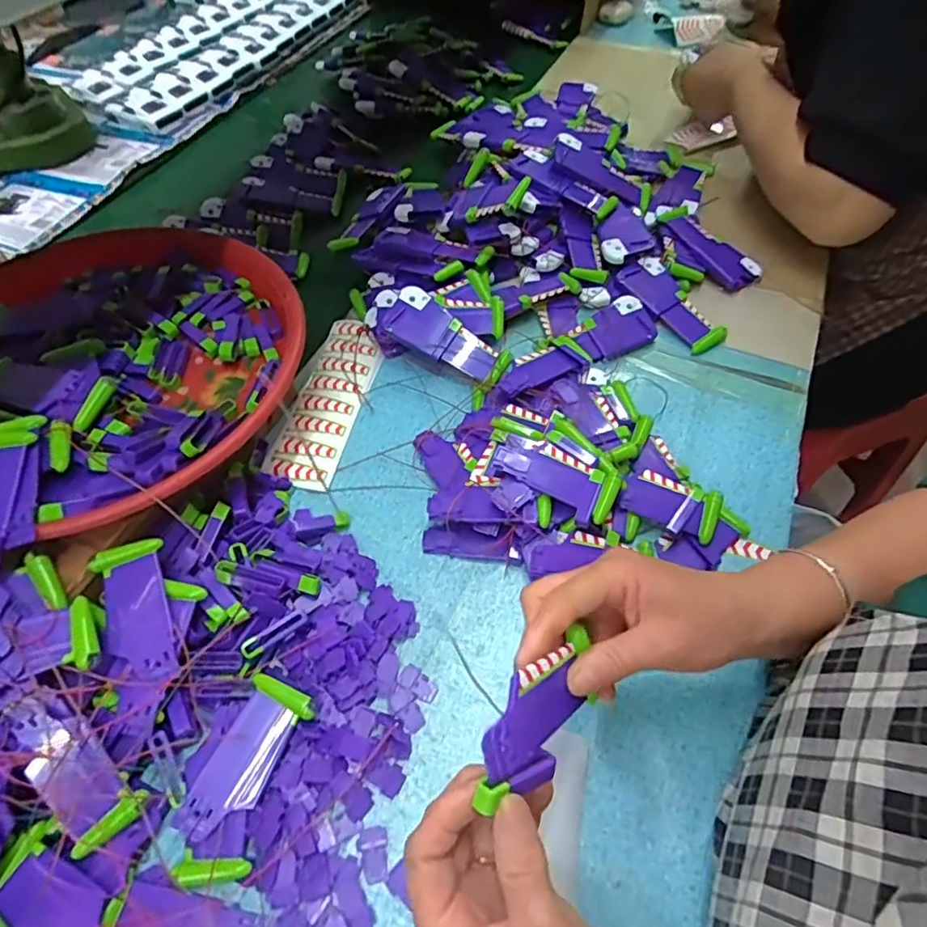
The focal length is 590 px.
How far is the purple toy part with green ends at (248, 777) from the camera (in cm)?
34.1
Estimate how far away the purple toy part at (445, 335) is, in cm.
53.5
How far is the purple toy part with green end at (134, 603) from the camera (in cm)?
36.0
